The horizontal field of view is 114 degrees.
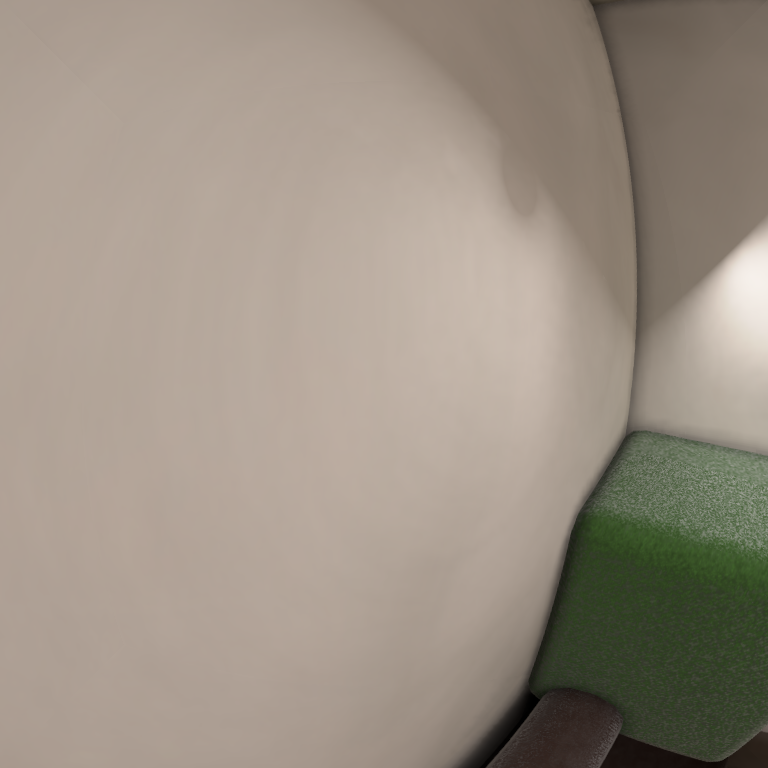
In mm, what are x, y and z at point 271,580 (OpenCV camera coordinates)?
(-56, 98, 169)

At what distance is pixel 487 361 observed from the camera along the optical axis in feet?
0.904

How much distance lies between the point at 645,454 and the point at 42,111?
0.933 meters

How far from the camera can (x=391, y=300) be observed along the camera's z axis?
0.199 m

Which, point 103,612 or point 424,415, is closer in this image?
point 103,612

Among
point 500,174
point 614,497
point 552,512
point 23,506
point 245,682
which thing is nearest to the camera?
point 23,506

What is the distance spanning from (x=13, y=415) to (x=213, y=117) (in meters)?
0.131

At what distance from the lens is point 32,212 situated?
0.260 feet

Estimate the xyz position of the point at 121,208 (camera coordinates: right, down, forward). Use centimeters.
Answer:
(-9.1, -6.1, 10.2)

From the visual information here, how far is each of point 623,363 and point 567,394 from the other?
14.35 inches

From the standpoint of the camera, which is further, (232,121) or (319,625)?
(319,625)

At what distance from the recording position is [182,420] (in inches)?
5.19

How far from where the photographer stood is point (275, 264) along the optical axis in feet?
0.490

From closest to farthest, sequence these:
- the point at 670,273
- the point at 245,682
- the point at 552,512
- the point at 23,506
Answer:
1. the point at 23,506
2. the point at 245,682
3. the point at 552,512
4. the point at 670,273

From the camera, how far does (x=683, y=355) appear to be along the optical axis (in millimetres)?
676

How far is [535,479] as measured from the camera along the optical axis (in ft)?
1.275

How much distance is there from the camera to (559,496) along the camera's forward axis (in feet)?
1.548

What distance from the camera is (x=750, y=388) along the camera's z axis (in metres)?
0.565

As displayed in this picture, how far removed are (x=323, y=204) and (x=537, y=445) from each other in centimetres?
31.9

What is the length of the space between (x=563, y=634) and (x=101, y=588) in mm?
783

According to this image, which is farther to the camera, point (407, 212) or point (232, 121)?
point (407, 212)

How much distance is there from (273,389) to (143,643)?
5.32 inches

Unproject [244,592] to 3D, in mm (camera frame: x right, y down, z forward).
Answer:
(-67, 101, 159)
